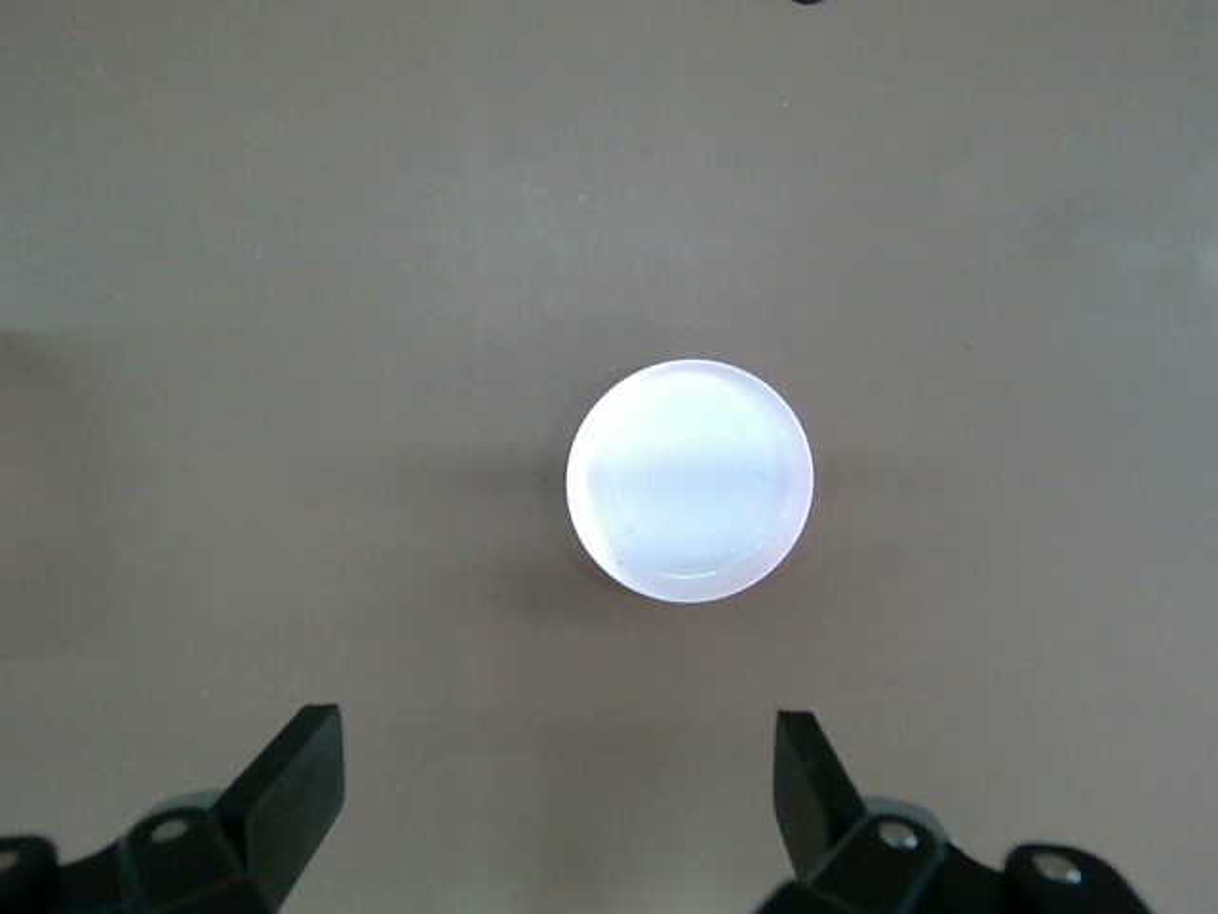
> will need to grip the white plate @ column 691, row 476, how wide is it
18.5 cm wide.
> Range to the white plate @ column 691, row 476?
I'd say 56.9 cm.
